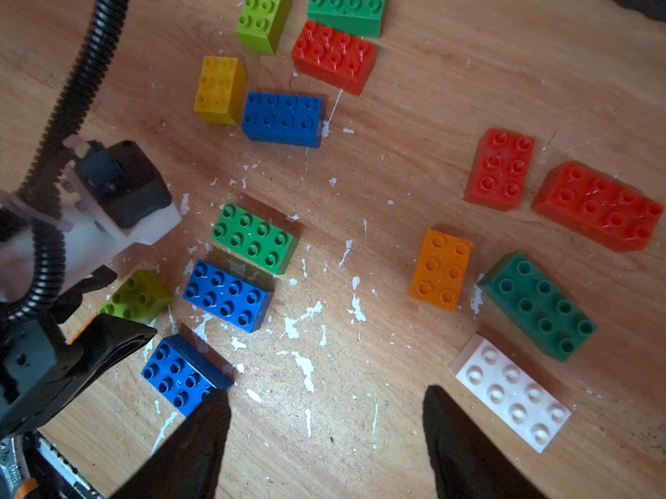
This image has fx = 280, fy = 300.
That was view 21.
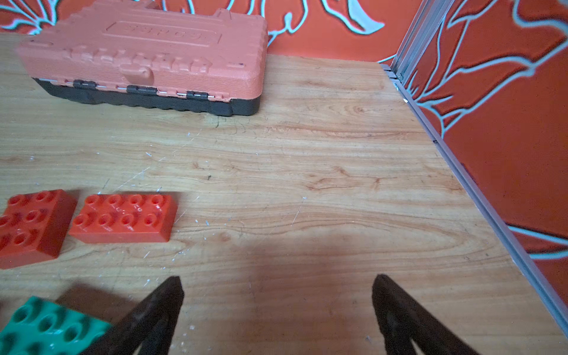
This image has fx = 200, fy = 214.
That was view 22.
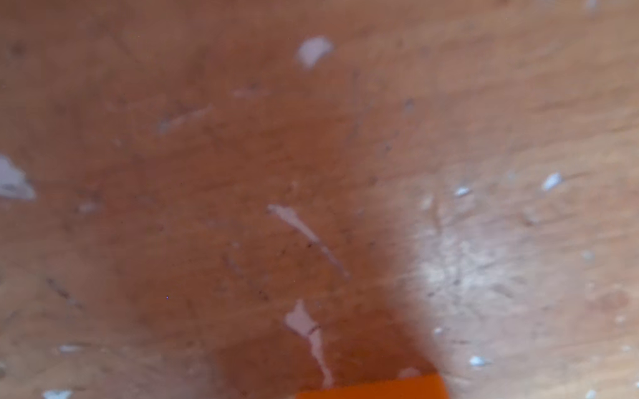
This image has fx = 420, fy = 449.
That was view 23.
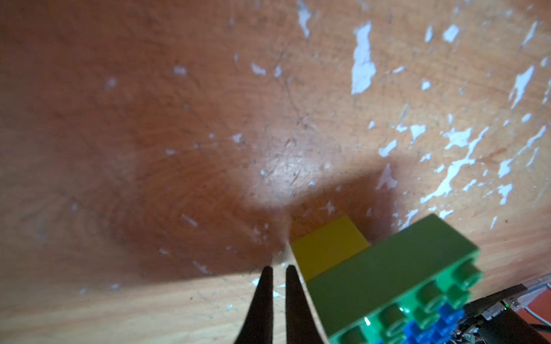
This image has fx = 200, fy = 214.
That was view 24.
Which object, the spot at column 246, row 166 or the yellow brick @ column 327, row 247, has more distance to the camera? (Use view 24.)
the yellow brick @ column 327, row 247

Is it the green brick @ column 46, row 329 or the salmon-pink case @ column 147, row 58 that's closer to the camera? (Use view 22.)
the green brick

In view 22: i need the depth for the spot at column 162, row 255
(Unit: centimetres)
16 cm

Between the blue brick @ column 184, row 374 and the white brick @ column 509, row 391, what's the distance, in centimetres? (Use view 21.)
23 cm

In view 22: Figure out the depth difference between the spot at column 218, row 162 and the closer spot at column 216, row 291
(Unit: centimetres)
7 cm

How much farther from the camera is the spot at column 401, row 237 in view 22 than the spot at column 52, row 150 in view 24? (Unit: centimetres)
13 cm

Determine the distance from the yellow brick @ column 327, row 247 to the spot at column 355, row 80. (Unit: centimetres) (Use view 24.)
7 cm

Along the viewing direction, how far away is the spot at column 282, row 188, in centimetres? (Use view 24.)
8 cm

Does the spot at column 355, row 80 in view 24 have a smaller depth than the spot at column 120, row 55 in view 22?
yes

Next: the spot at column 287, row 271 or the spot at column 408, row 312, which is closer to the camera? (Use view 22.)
the spot at column 408, row 312

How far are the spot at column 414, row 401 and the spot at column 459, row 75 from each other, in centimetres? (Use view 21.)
24 cm

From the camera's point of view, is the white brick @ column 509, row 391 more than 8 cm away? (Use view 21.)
yes

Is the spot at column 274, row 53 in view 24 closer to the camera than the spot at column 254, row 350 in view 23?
yes

